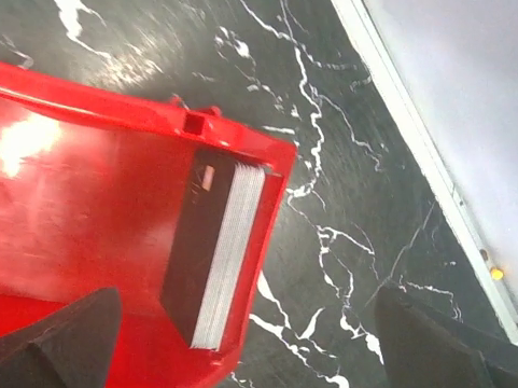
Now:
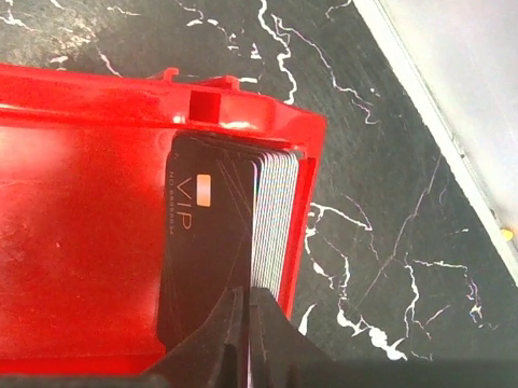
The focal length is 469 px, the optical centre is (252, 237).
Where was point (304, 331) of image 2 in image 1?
[312, 329]
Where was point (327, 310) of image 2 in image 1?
[333, 314]
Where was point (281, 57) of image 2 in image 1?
[314, 116]
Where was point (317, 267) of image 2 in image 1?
[327, 279]
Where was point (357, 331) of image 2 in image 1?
[355, 335]
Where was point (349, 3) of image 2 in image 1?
[369, 80]
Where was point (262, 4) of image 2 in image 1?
[303, 77]
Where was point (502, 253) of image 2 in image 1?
[486, 287]
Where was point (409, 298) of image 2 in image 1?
hidden
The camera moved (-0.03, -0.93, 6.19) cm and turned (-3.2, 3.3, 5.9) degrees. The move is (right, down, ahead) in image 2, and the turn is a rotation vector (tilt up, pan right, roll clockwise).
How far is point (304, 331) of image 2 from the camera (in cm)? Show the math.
Same point in image 1: (312, 329)
Lens distortion: small
Without the rotation = (312, 329) rotated by (3.2, -3.3, -5.9) degrees = (292, 296)
Disparity in y = 296 - 331 = -35 px
Pixels from centre = 296 - 237 = 59 px
Depth = (focal length * move down - pixels from centre * move ahead) / disparity = (469 * (-0.93) - 59 * 6.19) / (-35) = (-436.17 - 365.21) / (-35) = -801.38 / (-35) = 22.9 cm
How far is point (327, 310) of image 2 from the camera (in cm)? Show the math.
Same point in image 1: (333, 314)
Lens distortion: small
Without the rotation = (333, 314) rotated by (3.2, -3.3, -5.9) degrees = (311, 280)
Disparity in y = 280 - 310 = -30 px
Pixels from centre = 280 - 237 = 43 px
Depth = (focal length * move down - pixels from centre * move ahead) / disparity = (469 * (-0.93) - 43 * 6.19) / (-30) = (-436.17 - 266.17) / (-30) = -702.34 / (-30) = 23.4 cm
